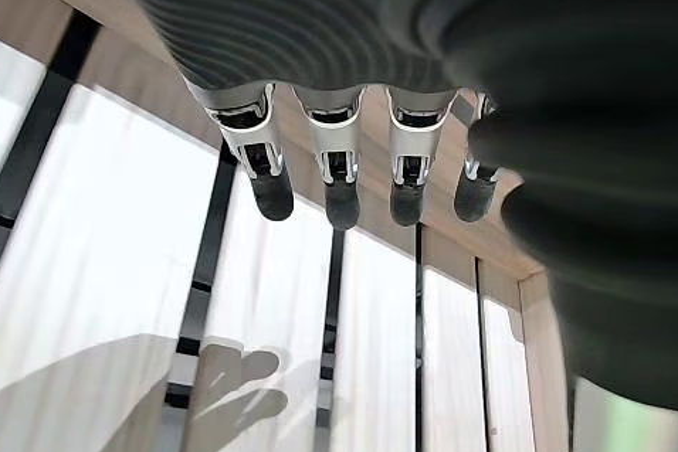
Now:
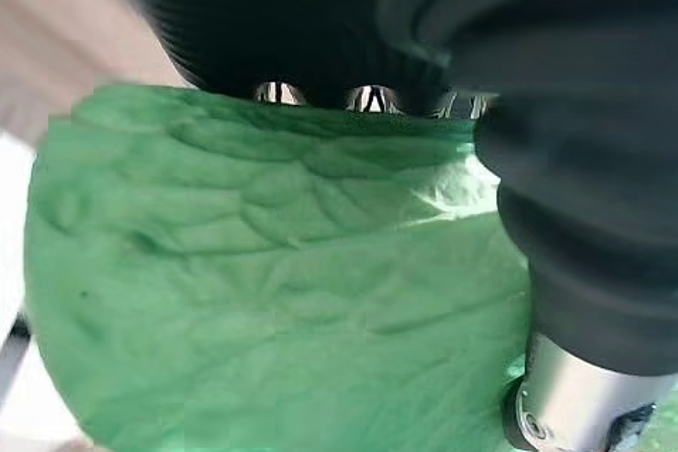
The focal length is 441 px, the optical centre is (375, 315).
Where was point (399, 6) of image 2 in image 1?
on the gripper
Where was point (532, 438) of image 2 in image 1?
on the gripper
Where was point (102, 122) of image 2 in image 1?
out of view
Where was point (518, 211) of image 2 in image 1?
on the gripper
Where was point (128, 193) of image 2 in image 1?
out of view
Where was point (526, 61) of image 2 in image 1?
on the gripper
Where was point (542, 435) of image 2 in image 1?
on the gripper
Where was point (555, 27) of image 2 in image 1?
on the gripper
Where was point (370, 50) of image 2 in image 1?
on the gripper
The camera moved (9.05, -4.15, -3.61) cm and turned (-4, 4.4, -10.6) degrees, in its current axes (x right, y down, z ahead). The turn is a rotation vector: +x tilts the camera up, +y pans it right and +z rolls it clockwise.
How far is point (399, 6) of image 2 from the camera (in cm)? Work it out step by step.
In image 1: it moves with the camera, so can't triangulate
Estimated depth: about 6.0 cm
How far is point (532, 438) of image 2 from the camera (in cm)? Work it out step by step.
In image 1: it moves with the camera, so can't triangulate
Estimated depth: about 10.7 cm
